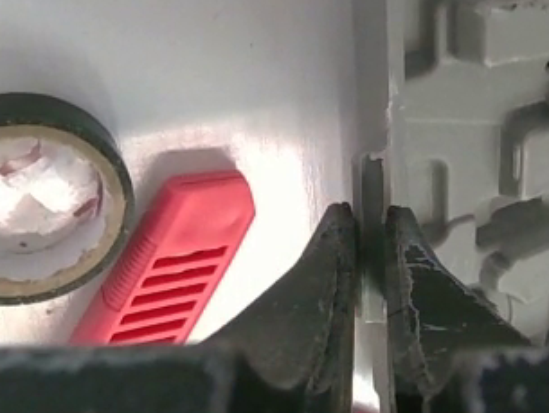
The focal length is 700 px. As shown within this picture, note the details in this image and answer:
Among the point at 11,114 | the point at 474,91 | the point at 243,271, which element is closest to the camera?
the point at 11,114

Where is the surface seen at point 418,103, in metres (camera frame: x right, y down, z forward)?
(0.034, -0.024, 0.160)

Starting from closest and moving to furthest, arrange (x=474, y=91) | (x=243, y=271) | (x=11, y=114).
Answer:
(x=11, y=114) < (x=474, y=91) < (x=243, y=271)

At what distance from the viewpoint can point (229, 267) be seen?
18.3 centimetres

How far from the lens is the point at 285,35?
0.158m

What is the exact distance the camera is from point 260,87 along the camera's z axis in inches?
6.37

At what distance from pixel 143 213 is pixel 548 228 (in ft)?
0.370

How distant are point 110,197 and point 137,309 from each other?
0.095 ft

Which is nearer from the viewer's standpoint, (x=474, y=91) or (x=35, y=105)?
(x=35, y=105)

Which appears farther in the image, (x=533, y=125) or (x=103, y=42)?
(x=533, y=125)

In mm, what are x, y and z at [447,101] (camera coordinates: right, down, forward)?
(41, -25, 163)

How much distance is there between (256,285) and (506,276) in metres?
0.069

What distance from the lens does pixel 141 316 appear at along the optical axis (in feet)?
0.553

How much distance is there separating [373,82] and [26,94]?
7.1 cm

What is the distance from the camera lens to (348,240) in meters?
0.129

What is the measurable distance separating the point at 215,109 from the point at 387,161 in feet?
0.135

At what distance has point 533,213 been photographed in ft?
0.643

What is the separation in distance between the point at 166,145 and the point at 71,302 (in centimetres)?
4.3

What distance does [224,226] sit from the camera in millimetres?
165

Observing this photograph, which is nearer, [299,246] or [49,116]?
[49,116]

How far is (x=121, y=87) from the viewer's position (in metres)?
0.152

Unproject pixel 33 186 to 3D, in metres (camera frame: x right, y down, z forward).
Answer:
(-0.048, -0.004, 0.151)

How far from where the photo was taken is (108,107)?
153mm
